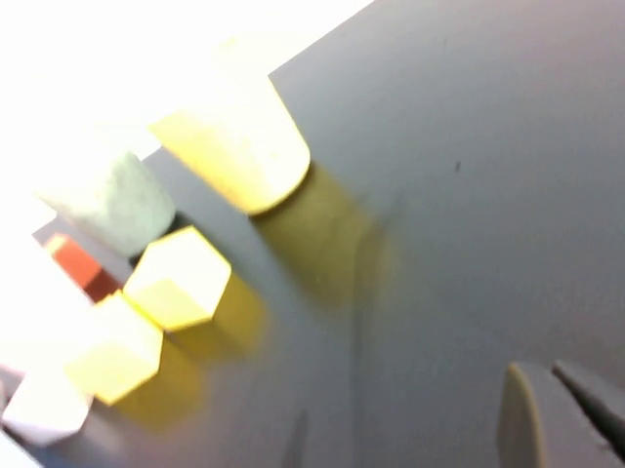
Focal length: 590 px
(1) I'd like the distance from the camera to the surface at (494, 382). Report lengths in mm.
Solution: Depth: 188 millimetres.
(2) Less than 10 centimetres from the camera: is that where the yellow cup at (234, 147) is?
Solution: No.
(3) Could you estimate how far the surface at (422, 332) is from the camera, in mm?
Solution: The depth is 220 millimetres.
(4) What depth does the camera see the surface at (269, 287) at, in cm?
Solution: Looks like 30.4 centimetres.
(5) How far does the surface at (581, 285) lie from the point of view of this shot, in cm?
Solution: Roughly 19.3 centimetres from the viewpoint.
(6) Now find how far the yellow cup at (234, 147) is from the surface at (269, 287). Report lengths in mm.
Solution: Best guess: 86 millimetres.
